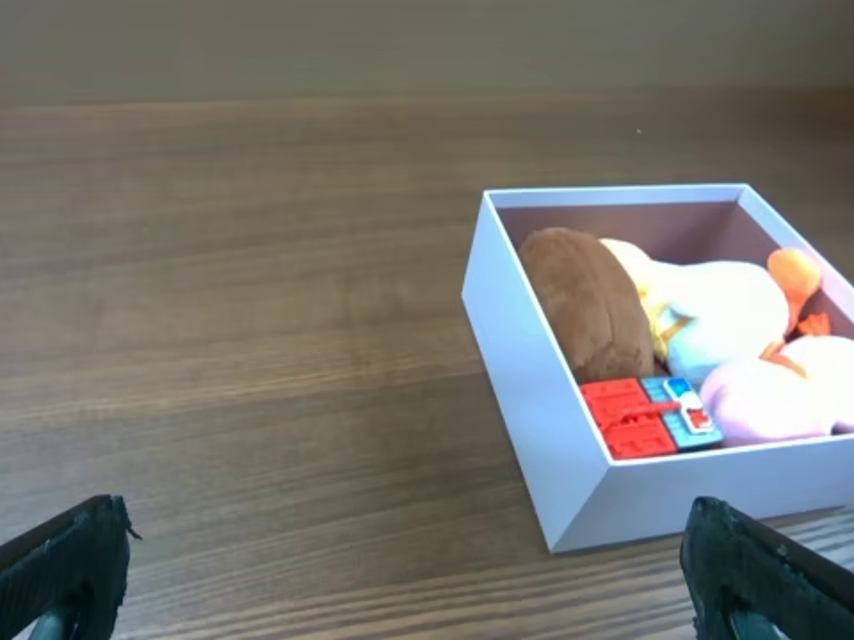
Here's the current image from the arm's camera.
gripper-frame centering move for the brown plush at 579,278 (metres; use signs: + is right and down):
[0.094, 0.046]
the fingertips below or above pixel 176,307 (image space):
below
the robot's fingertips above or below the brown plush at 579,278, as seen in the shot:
below
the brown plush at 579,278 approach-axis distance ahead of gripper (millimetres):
224
